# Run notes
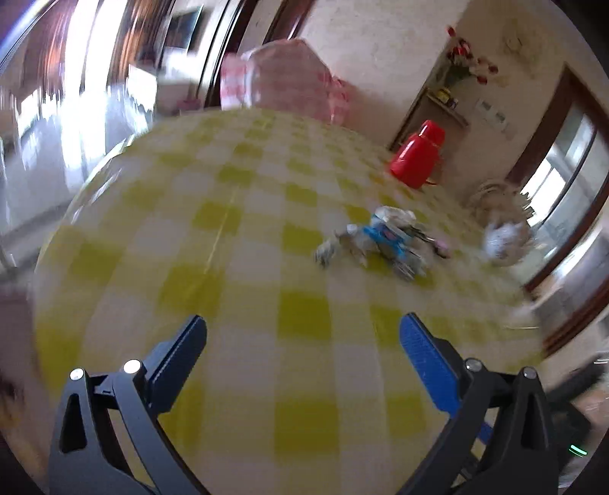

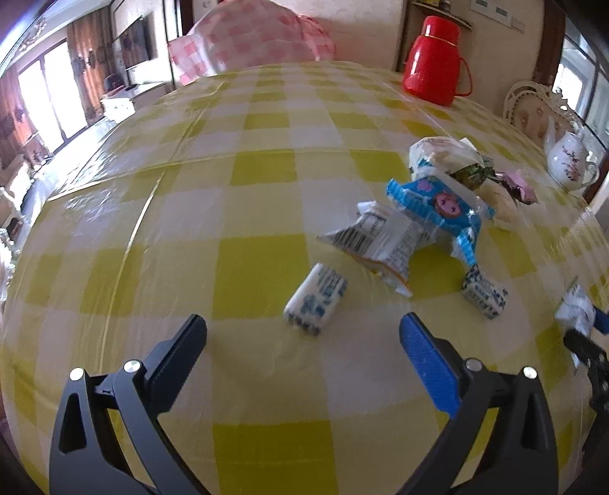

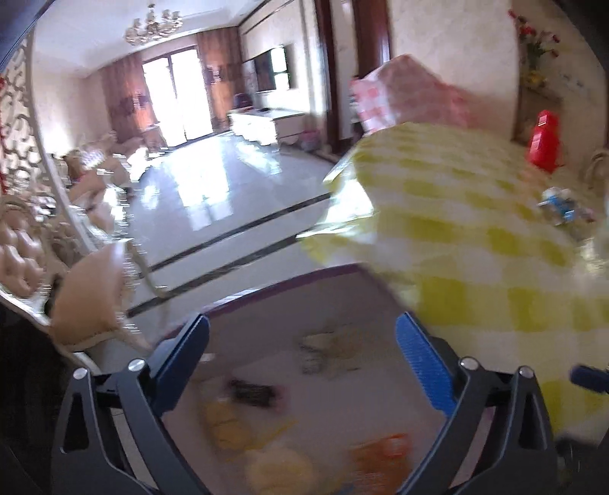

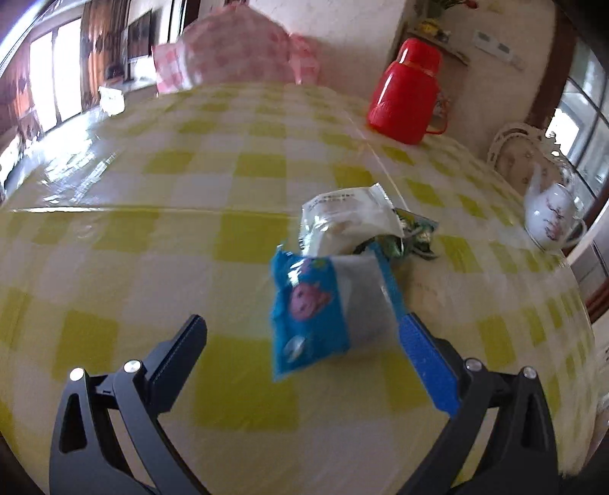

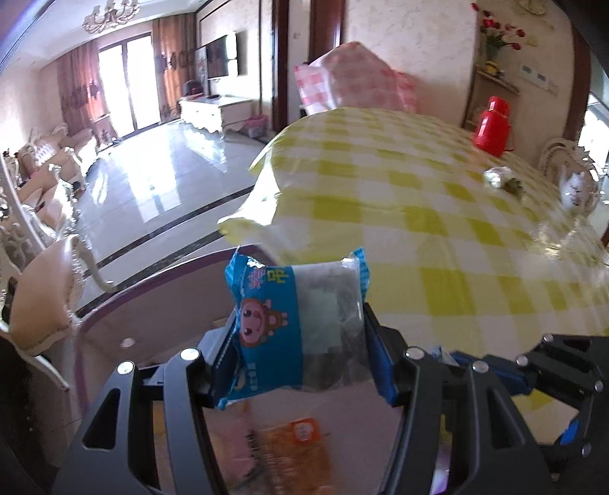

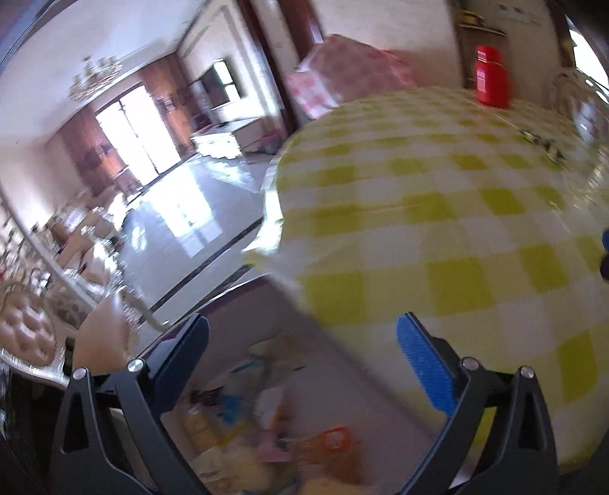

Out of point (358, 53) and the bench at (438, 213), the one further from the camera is point (358, 53).
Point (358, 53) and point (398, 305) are 1.429 m apart.
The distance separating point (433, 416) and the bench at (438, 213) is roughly 0.214 m.
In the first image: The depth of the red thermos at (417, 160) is 0.653 m.
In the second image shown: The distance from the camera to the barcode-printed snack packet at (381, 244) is 0.122 m.
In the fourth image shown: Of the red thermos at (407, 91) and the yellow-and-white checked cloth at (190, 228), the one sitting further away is the red thermos.
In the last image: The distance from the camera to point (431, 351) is 0.076 m.
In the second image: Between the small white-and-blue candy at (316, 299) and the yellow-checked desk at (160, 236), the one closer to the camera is the small white-and-blue candy.
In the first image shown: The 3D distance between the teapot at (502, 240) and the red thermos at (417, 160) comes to 0.389 m.
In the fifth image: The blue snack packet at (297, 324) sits 0.089 m from the camera.
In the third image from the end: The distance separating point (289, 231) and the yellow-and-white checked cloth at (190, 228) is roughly 0.083 m.
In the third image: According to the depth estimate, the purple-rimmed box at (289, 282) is 0.242 m from the camera.
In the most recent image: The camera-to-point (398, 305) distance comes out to 0.183 m.
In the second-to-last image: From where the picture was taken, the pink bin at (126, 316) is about 0.202 m away.
